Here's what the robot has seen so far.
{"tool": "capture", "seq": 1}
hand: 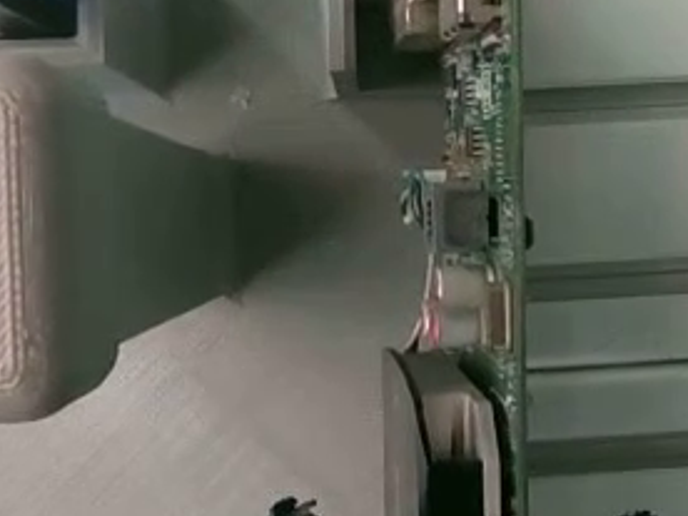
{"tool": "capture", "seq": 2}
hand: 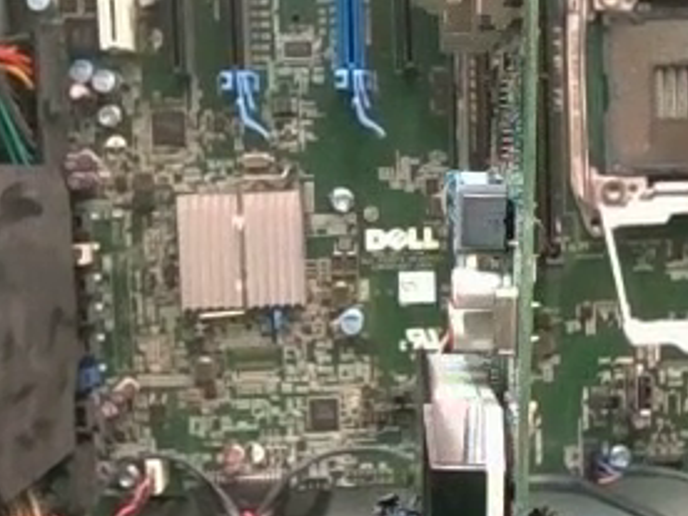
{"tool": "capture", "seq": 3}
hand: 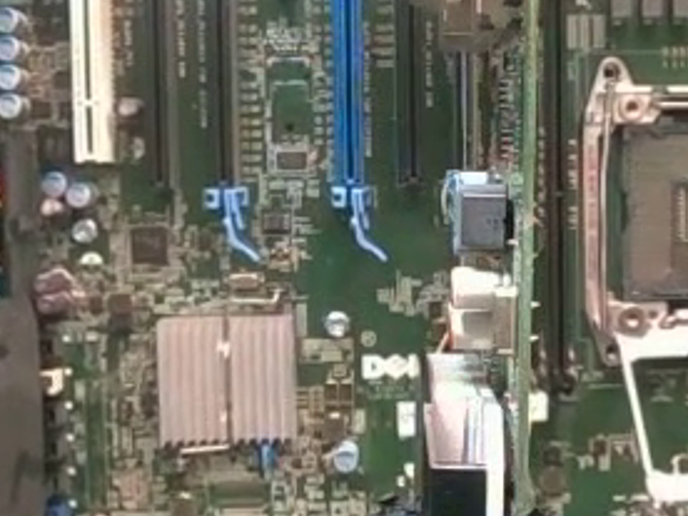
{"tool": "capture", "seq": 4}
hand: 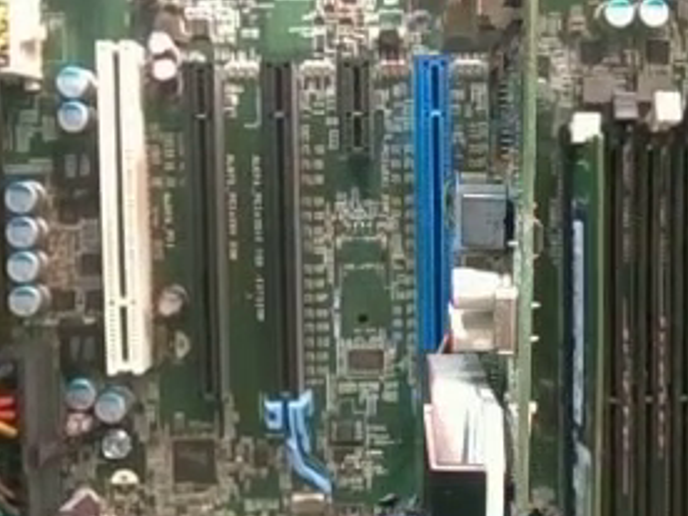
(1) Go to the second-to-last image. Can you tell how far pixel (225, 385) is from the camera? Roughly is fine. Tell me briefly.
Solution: Pixel (225, 385) lies at roughly 33cm from the camera.
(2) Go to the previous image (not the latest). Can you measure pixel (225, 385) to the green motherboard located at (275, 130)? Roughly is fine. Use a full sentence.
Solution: The vector from pixel (225, 385) to the green motherboard located at (275, 130) has a length of 9cm.
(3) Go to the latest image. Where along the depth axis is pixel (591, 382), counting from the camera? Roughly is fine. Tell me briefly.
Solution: The estimated depth of pixel (591, 382) from the camera is 25cm.
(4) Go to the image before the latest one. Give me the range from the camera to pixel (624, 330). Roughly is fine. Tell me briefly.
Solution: The camera is separated from pixel (624, 330) by 32cm.
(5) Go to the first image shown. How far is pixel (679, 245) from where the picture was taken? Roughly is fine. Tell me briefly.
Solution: The scene depth at pixel (679, 245) is 22cm.
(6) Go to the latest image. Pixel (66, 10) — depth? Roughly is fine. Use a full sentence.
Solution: Relative to the camera, pixel (66, 10) sits at a depth of 27cm.
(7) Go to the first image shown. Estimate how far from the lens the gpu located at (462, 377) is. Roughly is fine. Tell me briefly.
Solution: The scene depth at the gpu located at (462, 377) is 14cm.
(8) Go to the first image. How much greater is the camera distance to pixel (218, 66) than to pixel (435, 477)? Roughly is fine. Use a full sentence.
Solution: Along the optical axis, pixel (218, 66) is offset behind pixel (435, 477) by 8cm.
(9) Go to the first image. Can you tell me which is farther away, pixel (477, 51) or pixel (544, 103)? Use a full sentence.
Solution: From the camera's viewpoint, the farther of pixel (477, 51) and pixel (544, 103) is pixel (544, 103).
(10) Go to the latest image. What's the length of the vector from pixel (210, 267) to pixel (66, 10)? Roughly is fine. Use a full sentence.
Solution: The segment joining pixel (210, 267) and pixel (66, 10) has a length of 8cm.
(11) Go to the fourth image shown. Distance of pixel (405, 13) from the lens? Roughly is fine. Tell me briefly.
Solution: In camera coordinates, pixel (405, 13) has a depth of 26cm.
